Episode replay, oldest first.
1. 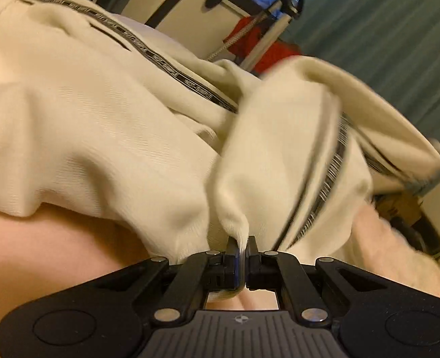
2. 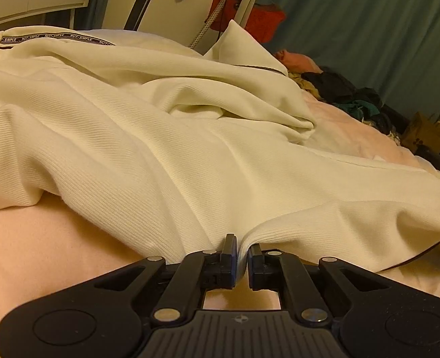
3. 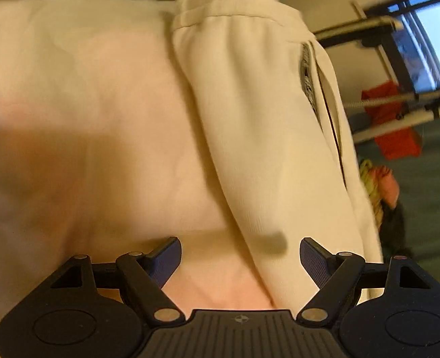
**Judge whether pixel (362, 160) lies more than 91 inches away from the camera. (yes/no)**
No

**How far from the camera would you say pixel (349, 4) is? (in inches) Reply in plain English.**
It's about 43.5 inches away.

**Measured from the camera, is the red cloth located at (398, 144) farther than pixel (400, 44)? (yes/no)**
No

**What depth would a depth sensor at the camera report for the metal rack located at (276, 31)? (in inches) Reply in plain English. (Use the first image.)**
Its depth is about 33.3 inches.

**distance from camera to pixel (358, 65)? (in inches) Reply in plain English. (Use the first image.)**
Its depth is about 49.2 inches.

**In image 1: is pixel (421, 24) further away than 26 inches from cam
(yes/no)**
Yes

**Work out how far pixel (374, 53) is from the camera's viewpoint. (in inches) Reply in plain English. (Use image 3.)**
45.8 inches, roughly.

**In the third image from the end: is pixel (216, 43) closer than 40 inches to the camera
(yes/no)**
No

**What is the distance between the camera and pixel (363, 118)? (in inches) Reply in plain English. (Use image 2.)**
42.9 inches, roughly.

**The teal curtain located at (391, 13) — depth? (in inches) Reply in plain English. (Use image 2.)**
Maybe 40.9 inches.

